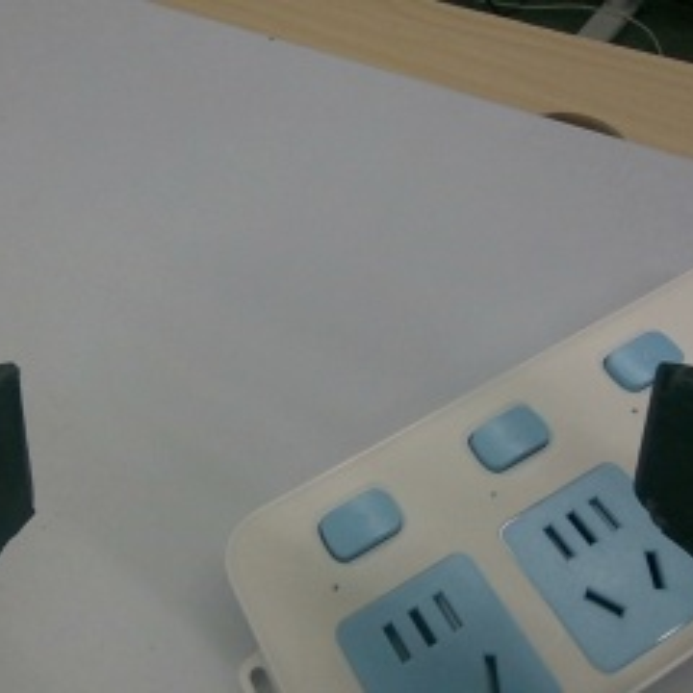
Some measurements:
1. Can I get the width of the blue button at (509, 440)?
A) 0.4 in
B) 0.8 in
A) 0.4 in
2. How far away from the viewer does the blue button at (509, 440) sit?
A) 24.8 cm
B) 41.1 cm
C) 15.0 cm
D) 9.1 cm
C) 15.0 cm
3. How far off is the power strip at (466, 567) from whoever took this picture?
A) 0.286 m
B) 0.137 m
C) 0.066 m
B) 0.137 m
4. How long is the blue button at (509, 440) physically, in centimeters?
1.8 cm
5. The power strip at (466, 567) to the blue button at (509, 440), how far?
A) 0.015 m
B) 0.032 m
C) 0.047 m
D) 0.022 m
B) 0.032 m
